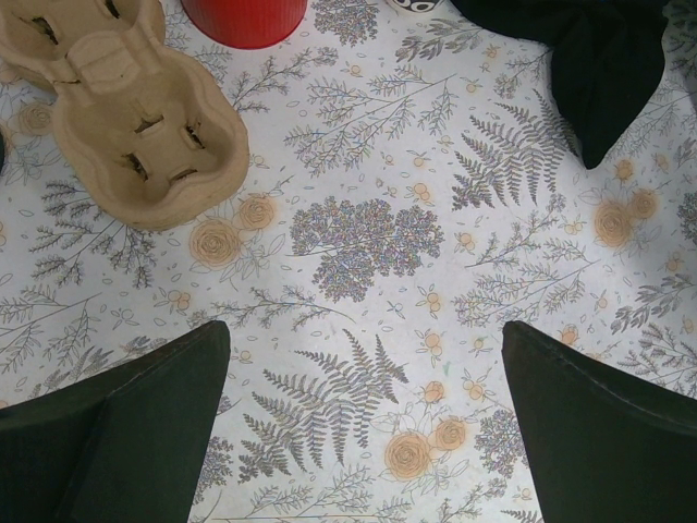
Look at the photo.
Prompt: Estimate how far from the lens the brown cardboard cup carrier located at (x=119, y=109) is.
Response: 324 millimetres

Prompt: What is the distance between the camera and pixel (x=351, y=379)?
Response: 389 millimetres

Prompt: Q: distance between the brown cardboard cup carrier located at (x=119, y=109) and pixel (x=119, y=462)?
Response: 298 millimetres

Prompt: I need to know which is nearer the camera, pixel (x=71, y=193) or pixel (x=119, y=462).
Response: pixel (x=119, y=462)

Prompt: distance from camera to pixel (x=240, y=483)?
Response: 370 millimetres

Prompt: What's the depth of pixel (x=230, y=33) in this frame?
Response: 376 millimetres

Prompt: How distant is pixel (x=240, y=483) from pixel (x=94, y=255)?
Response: 210 millimetres

